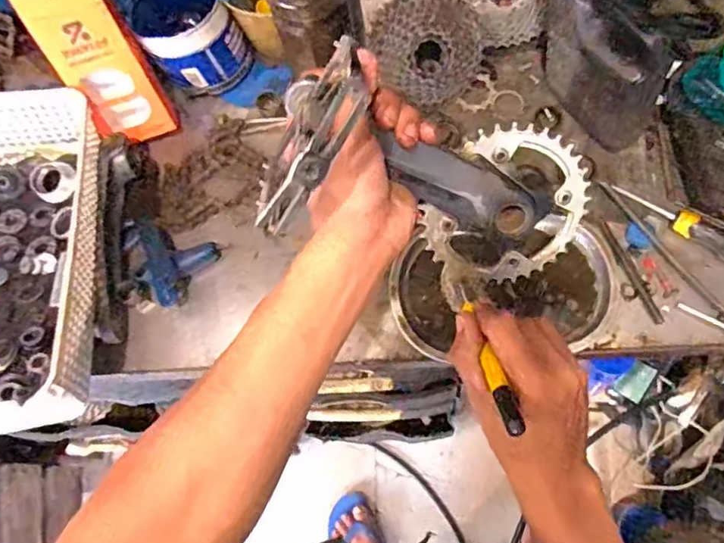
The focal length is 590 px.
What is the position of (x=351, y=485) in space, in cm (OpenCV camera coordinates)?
(-1.4, 46.3, 133.2)

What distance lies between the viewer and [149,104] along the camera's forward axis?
2.216 ft

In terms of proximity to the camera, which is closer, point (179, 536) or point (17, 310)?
point (179, 536)

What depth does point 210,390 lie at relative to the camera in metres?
0.366

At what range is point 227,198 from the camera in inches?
26.07

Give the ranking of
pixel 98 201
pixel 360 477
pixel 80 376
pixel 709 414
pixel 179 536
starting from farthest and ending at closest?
pixel 360 477 → pixel 709 414 → pixel 98 201 → pixel 80 376 → pixel 179 536

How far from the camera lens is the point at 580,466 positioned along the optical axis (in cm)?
40.5

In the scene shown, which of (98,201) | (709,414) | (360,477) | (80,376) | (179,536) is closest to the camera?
(179,536)

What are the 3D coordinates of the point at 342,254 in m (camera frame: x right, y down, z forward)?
(-0.010, -0.011, 0.368)

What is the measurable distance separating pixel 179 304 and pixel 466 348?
0.343 meters

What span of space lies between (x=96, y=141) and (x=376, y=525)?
1.012 m

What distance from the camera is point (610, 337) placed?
0.559m

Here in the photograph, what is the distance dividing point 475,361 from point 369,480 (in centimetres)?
100.5

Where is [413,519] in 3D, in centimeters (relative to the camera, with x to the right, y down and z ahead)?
(11.9, 53.7, 131.4)

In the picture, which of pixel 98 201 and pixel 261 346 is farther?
pixel 98 201

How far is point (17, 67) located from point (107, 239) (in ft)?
0.927

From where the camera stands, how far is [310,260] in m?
0.367

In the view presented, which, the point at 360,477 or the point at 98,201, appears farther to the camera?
the point at 360,477

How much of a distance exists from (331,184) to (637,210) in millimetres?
385

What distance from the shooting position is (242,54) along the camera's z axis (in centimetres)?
67.6

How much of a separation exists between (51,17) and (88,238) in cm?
21.5

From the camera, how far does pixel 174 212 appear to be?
0.668 m

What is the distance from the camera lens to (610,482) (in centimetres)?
126.6
